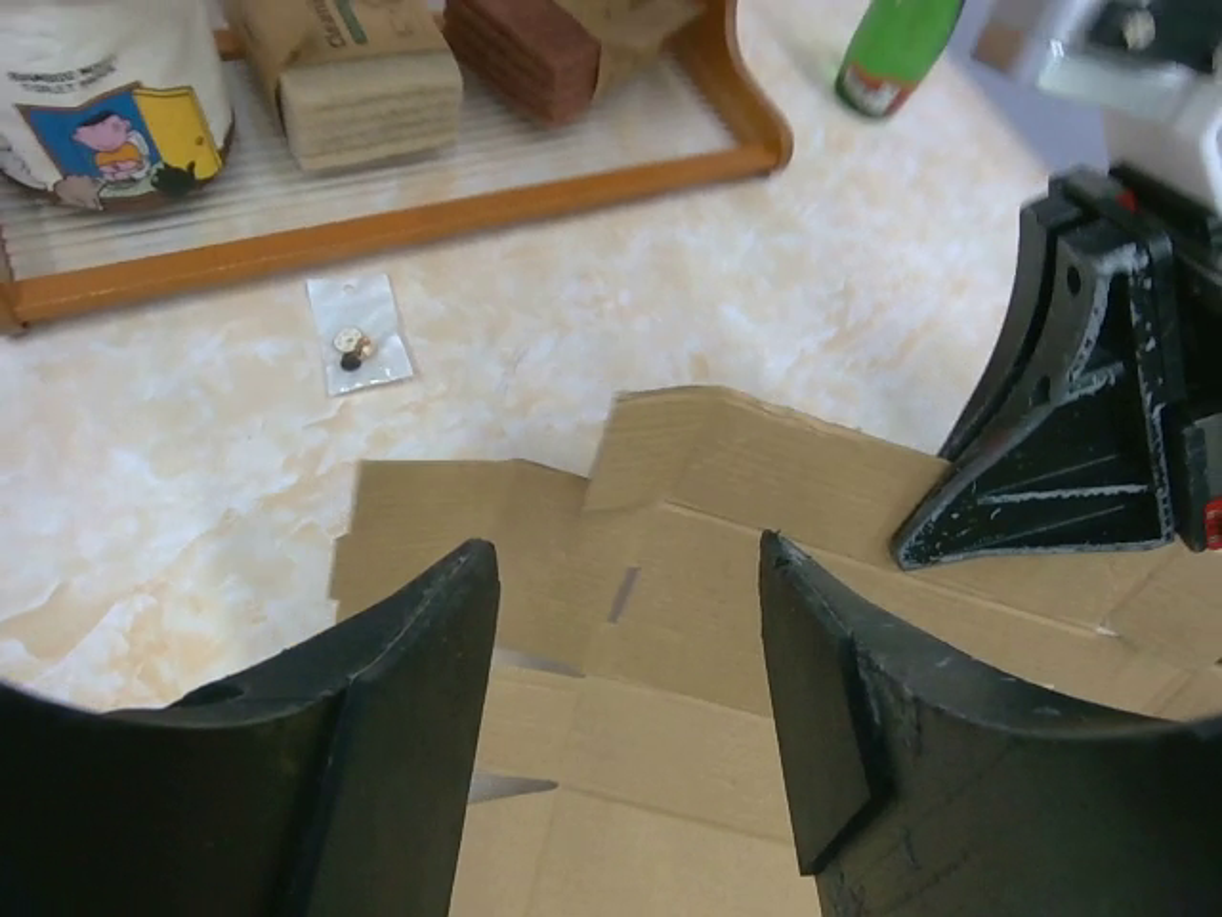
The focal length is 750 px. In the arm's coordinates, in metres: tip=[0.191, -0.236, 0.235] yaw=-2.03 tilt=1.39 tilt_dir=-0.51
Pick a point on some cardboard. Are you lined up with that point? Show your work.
Cardboard: at (631, 564)
Spot straight below the gripper: (518, 717)
Gap right in the image: about 0.030 m
Gap up in the image: about 0.044 m
Image right, in the arm's axes = (cos(yaw), sin(yaw)) = (cos(-2.03), sin(-2.03)) = (-0.443, -0.896)
Image up, in the arm's axes = (-sin(yaw), cos(yaw)) = (0.896, -0.443)
Move = gap right * image right + gap up * image up = 0.030 * (-0.443, -0.896) + 0.044 * (0.896, -0.443) = (0.026, -0.046) m
Goal = tip + move = (0.191, -0.236) + (0.026, -0.046) = (0.217, -0.282) m
Length of the move = sqrt(0.026^2 + (-0.046)^2) = 0.053 m
Lined up (within 0.02 m)? 0.053 >= 0.02, so no
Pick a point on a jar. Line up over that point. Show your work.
Jar: at (117, 113)
Spot straight below the gripper: (518, 717)
Gap right in the image: about -0.211 m
Gap up in the image: about 0.253 m
Image right, in the arm's axes = (cos(yaw), sin(yaw)) = (cos(-2.03), sin(-2.03)) = (-0.443, -0.896)
Image up, in the arm's axes = (-sin(yaw), cos(yaw)) = (0.896, -0.443)
Move = gap right * image right + gap up * image up = -0.211 * (-0.443, -0.896) + 0.253 * (0.896, -0.443) = (0.320, 0.077) m
Goal = tip + move = (0.191, -0.236) + (0.320, 0.077) = (0.511, -0.159) m
Length of the move = sqrt(0.320^2 + 0.077^2) = 0.329 m
Already lined up (within 0.02 m)? 0.329 >= 0.02, so no
